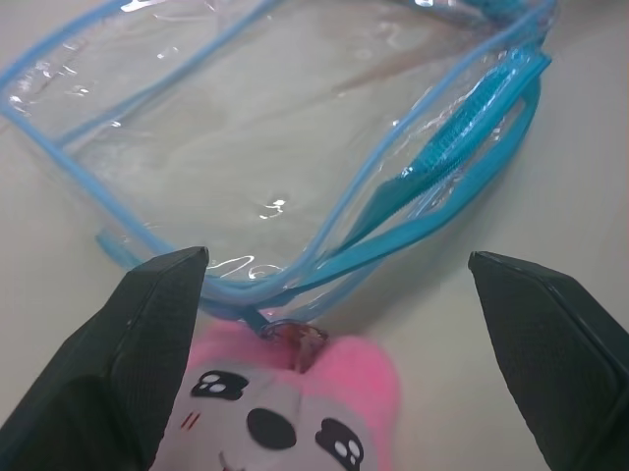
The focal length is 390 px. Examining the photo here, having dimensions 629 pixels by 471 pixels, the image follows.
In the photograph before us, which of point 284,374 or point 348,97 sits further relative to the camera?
point 348,97

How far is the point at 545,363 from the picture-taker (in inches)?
2.74

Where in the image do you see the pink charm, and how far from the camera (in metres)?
(296, 413), 0.108 metres

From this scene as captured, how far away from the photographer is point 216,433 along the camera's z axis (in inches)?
3.80

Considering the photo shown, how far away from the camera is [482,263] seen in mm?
94

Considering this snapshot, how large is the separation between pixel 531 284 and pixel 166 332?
7.1 cm

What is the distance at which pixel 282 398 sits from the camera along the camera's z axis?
0.112 meters

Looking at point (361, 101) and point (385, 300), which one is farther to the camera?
point (361, 101)

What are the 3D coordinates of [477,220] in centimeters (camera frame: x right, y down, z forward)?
(7.4, -0.7, 17.6)

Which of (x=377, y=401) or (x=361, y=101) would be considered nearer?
(x=377, y=401)

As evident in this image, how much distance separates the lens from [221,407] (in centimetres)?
10.5

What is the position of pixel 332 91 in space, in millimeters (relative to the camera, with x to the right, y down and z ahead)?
(11, -92, 245)

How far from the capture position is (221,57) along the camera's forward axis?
0.905ft

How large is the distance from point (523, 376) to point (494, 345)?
1.2 centimetres

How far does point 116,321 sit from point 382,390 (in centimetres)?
10.0

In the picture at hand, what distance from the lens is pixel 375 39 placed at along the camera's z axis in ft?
0.863

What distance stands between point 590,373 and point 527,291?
0.018 metres

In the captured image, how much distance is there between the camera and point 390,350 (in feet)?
0.494
